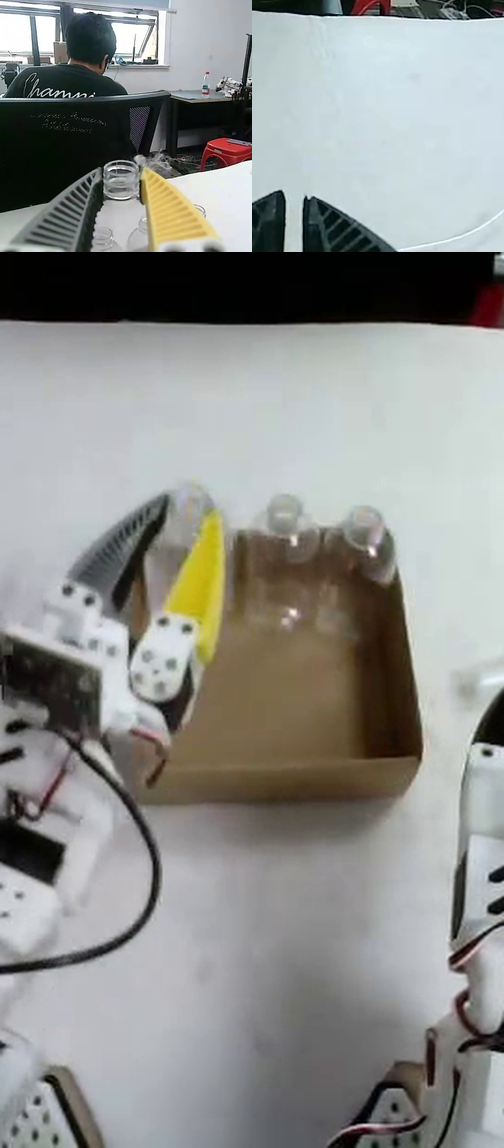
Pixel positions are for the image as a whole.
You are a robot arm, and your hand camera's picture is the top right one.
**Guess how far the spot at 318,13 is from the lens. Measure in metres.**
0.680 m

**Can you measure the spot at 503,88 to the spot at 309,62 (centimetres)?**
16.0 cm

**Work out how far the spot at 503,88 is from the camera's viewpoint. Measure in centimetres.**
41.8 cm

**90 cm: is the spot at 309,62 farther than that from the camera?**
no

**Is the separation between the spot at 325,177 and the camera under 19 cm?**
no

